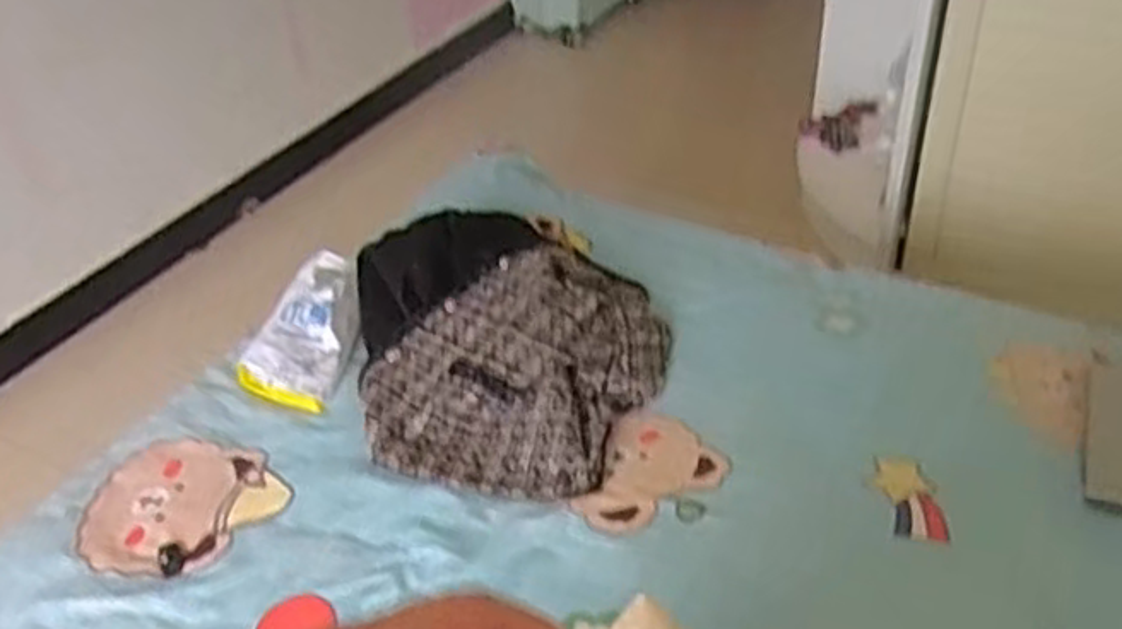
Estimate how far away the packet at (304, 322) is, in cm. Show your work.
Edge pixels: (346, 258), (269, 402)
Actual size ≈ 20.7 cm
Size in pixels = √((346 - 269)² + (402 - 258)²) = 163 px
Focal length ≈ 1080 px
Distance = focal length · actual size / size in pixels = 1080 · 20.7 / 163 = 137.2 cm
